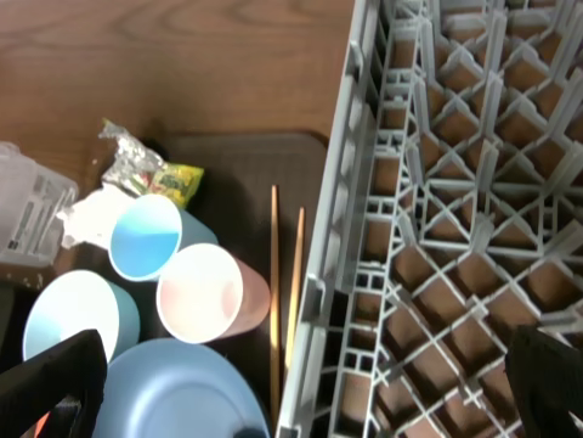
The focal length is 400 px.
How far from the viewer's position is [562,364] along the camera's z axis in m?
0.072

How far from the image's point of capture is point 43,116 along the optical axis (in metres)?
0.591

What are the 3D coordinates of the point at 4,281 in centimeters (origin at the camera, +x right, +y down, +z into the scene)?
(-36.7, 8.0, 51.6)

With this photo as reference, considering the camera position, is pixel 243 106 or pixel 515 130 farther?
pixel 243 106

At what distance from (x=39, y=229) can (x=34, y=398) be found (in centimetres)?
47.0

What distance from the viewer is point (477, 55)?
365mm

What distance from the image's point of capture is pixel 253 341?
37.3 cm

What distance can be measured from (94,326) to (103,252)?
0.087 meters

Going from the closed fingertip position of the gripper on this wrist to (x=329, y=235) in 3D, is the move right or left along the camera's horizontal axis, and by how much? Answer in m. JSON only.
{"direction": "right", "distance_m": 0.025}

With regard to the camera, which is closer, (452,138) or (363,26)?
(363,26)

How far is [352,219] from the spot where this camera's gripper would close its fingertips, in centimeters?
24.4

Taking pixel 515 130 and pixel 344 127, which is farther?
pixel 515 130

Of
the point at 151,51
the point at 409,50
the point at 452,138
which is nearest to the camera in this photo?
the point at 452,138

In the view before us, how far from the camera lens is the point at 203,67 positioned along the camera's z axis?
1.655 ft

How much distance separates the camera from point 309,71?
445 mm

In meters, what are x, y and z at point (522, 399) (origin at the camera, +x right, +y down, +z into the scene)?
(0.052, 0.040, 0.086)

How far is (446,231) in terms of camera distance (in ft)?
1.089

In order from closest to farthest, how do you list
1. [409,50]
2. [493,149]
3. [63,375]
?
1. [63,375]
2. [493,149]
3. [409,50]

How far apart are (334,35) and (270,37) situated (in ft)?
0.274

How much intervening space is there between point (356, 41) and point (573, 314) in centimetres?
26.4

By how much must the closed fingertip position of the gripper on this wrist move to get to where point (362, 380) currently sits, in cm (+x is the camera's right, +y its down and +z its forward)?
(5.6, 9.9, 23.1)

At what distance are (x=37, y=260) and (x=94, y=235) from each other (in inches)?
3.36

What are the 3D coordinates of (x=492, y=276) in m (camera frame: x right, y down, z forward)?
(0.163, 0.047, 0.312)

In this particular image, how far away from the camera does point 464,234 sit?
320 millimetres

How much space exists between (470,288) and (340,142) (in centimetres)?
16.0

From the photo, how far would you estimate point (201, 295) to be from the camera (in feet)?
1.107

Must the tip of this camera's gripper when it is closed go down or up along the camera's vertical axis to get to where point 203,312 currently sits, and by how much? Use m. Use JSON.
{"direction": "down", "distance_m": 0.042}
